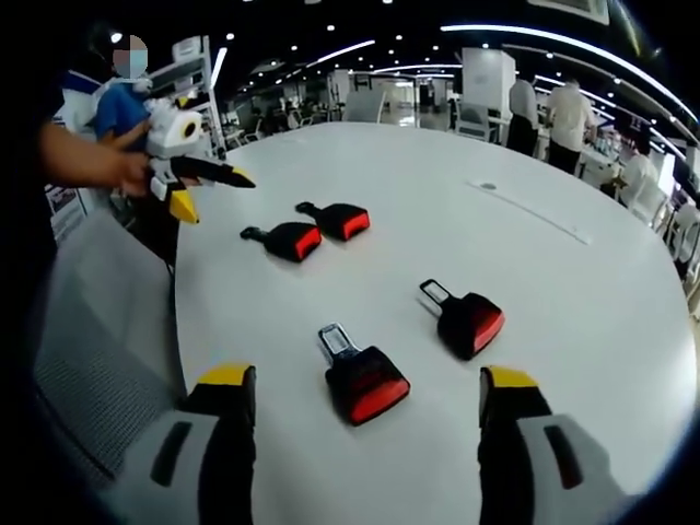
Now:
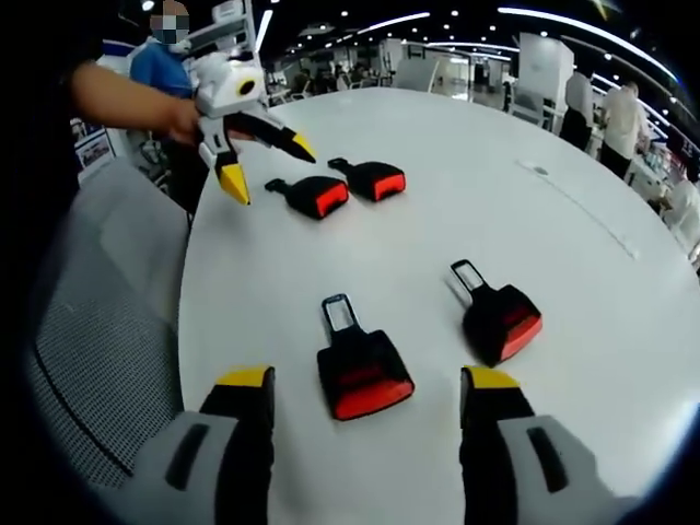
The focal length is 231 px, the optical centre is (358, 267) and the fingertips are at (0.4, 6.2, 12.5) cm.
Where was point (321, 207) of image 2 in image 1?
[299, 251]
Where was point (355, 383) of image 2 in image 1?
[361, 391]
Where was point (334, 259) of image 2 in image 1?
[319, 295]
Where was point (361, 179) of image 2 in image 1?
[330, 222]
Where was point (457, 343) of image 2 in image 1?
[435, 347]
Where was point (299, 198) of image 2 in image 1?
[277, 244]
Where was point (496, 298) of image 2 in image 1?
[461, 305]
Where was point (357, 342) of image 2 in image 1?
[355, 360]
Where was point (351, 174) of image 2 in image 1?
[320, 217]
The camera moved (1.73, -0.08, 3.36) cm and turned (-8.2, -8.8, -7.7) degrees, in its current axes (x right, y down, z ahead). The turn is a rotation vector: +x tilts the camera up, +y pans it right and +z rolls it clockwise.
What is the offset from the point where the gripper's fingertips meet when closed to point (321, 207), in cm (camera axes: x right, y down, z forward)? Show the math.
Match in image 1: (299, 251)
Lens distortion: small
With the camera's turn undone = (299, 251) rotated by (8.2, 8.8, 7.7) degrees = (340, 213)
Disparity in x = 340 - 321 = 19 px
Pixels from centre = 340 - 358 = -18 px
Depth = (focal length * move right - pixels from centre * move ahead) / disparity = (231 * 1.73 - (-18) * 3.36) / 19 = (399.63 - (-60.48)) / 19 = 460.11 / 19 = 24.2 cm
Right of the camera ~ -4.0 cm
Down from the camera ~ -6.5 cm
From the fingertips = (right, down, depth) - fingertips = (-4.0, -6.5, 24.2) - (0.4, 6.2, 12.5) = (-4.4, -12.7, 11.7) cm
Would the fingertips close on that exact spot? no
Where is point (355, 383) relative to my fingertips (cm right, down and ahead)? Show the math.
Match in image 1: (361, 391)
Lens distortion: too large to triangulate
Estimated depth ~ 11.6 cm
Right of the camera ~ -0.2 cm
Down from the camera ~ 6.4 cm
From the fingertips = (right, down, depth) - fingertips = (-0.2, 6.4, 11.6) - (0.4, 6.2, 12.5) = (-0.6, 0.2, -0.9) cm
Would the fingertips close on that exact spot? yes
